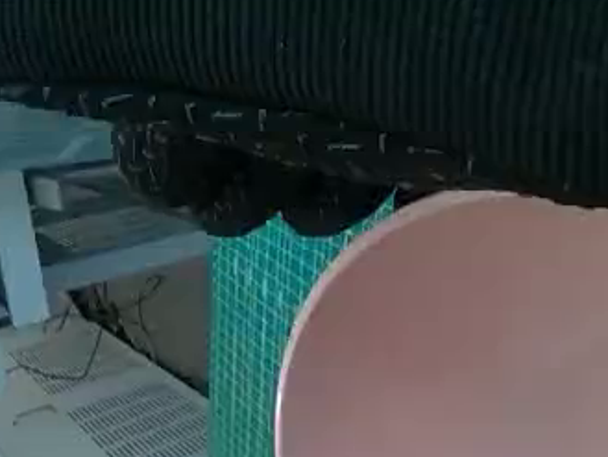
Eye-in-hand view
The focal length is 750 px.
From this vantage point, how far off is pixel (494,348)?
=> 16 cm
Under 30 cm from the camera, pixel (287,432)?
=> yes
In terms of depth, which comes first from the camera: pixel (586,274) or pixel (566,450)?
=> pixel (586,274)
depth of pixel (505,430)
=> 17 cm
